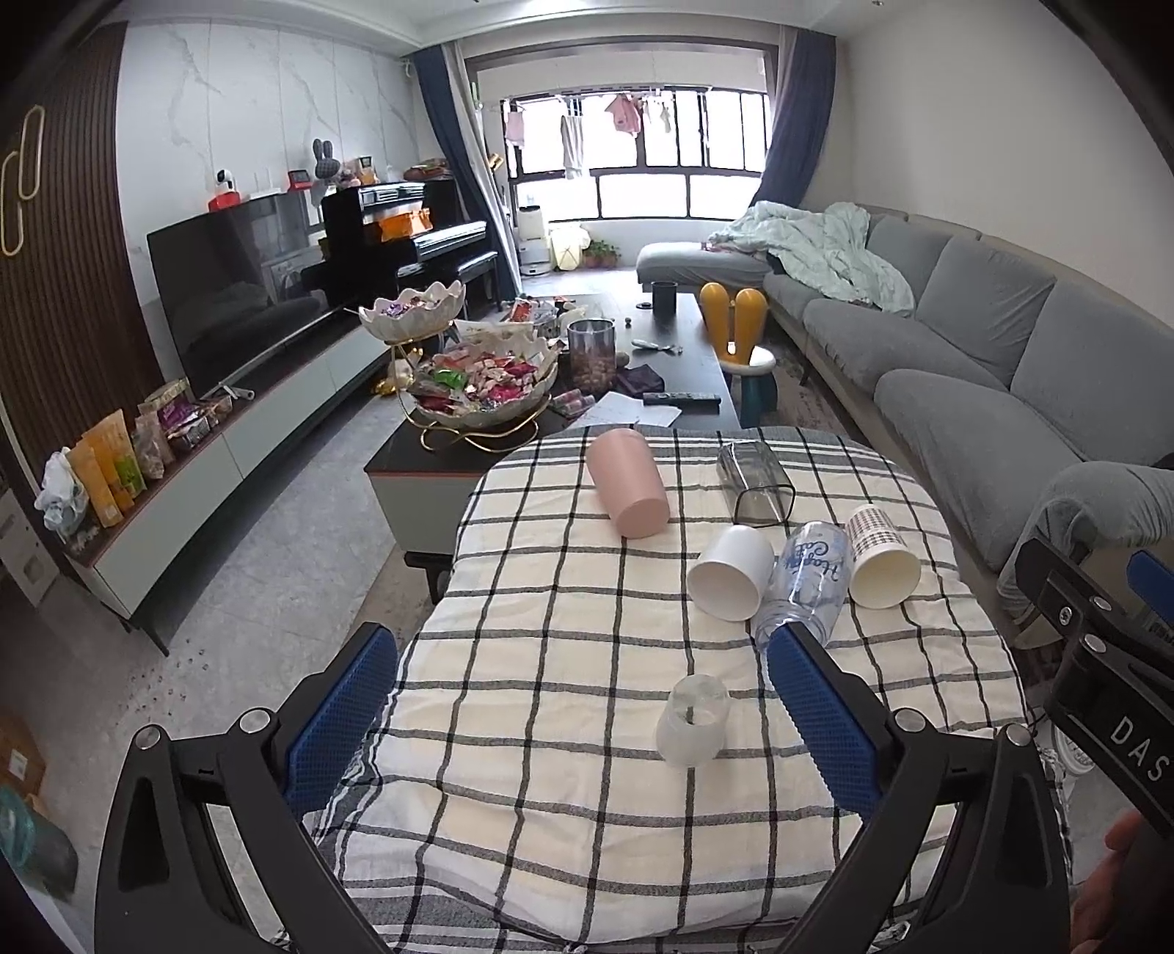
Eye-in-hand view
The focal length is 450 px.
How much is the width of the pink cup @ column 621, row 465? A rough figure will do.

Looks like 6cm.

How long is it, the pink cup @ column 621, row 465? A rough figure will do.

I'd guess 12cm.

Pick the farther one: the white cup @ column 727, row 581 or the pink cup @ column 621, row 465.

The pink cup is further.

